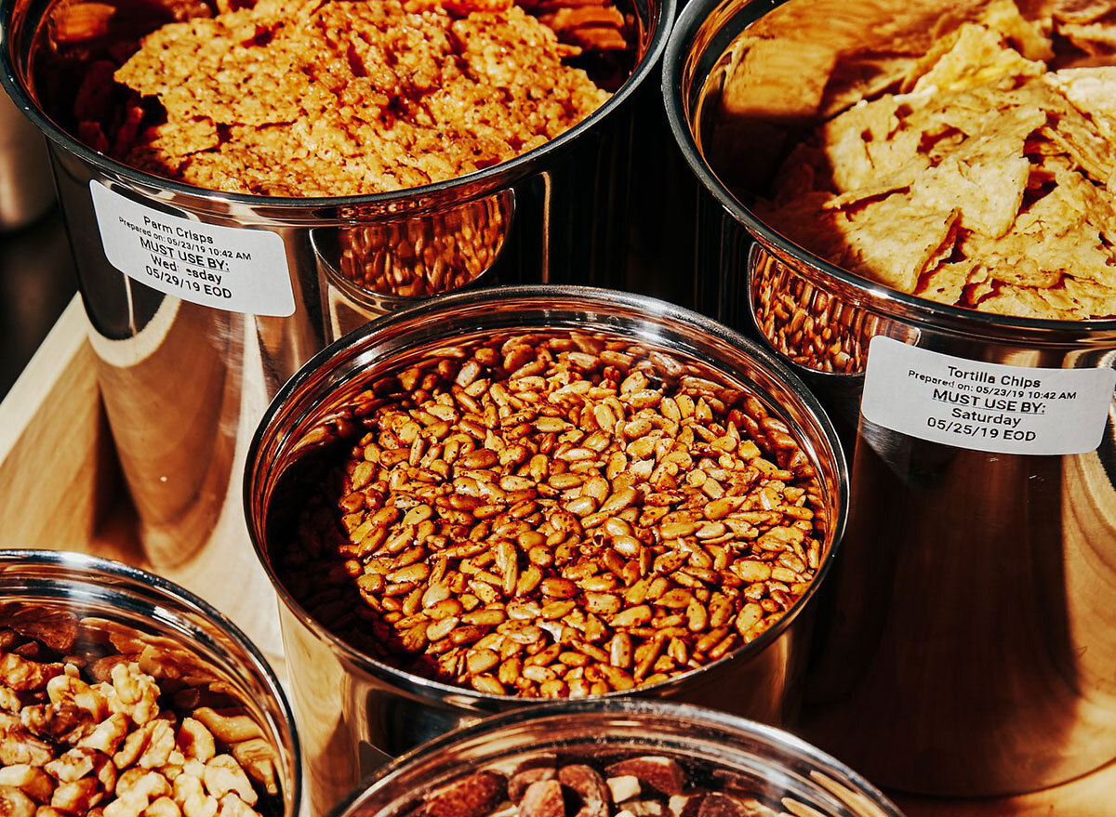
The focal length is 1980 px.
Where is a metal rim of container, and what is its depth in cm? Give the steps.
Pixel: (524, 294)
Endpoints: (242, 499), (841, 445)
Apparent size = √((841 − 242)² + (499 − 445)²) = 601 px
Physical size ≈ 13.9 cm
Distance from the camera = focal length × physical size / apparent size = 1980 × 13.9 / 601 = 45.8 cm
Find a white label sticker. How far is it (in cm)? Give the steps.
Pixel: (194, 256)
Endpoints: (99, 221), (292, 295)
Apparent size = √((292 − 99)² + (295 − 221)²) = 207 px
Physical size ≈ 5.1 cm
Distance from the camera = focal length × physical size / apparent size = 1980 × 5.1 / 207 = 48.8 cm
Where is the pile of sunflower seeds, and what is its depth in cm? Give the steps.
Pixel: (558, 520)
Endpoints: (299, 529), (821, 507)
Apparent size = √((821 − 299)² + (529 − 507)²) = 522 px
Physical size ≈ 12.3 cm
Distance from the camera = focal length × physical size / apparent size = 1980 × 12.3 / 522 = 46.7 cm
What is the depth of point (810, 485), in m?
0.471
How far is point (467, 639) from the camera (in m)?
0.438
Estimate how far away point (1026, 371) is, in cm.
44.5
